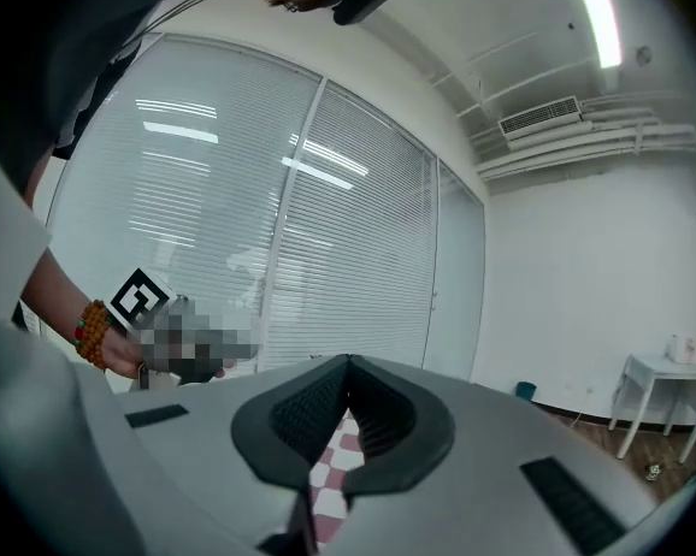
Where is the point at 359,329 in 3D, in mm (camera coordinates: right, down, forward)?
(60, 272, 945)

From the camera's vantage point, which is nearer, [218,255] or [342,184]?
[218,255]

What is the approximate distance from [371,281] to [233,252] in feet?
2.218

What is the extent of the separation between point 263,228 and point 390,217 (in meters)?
0.717

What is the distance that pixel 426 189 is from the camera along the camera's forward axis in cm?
122.6

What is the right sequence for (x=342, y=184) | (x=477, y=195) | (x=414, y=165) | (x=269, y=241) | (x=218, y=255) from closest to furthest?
(x=218, y=255)
(x=269, y=241)
(x=342, y=184)
(x=414, y=165)
(x=477, y=195)

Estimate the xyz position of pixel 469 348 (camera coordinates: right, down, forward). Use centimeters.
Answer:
(127.6, 76.2, 164.7)

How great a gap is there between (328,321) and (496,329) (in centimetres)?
207.9

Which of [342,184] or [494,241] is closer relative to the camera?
[342,184]

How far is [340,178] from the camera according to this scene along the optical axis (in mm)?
864

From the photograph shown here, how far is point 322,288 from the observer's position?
0.836m

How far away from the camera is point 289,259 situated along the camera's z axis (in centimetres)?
75.4

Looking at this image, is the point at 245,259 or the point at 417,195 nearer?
the point at 245,259

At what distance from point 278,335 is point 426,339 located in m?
1.026

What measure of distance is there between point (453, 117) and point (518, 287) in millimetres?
2151

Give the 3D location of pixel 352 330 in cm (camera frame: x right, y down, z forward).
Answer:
(2.1, 27.2, 92.3)

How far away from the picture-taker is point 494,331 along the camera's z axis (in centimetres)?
175.2

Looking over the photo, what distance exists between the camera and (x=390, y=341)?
41.70 inches

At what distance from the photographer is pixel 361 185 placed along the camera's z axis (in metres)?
0.930

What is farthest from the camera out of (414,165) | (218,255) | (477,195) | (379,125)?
(477,195)

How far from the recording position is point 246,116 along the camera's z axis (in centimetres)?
60.2

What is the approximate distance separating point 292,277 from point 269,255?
0.132 metres

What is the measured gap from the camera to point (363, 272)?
94.6 centimetres
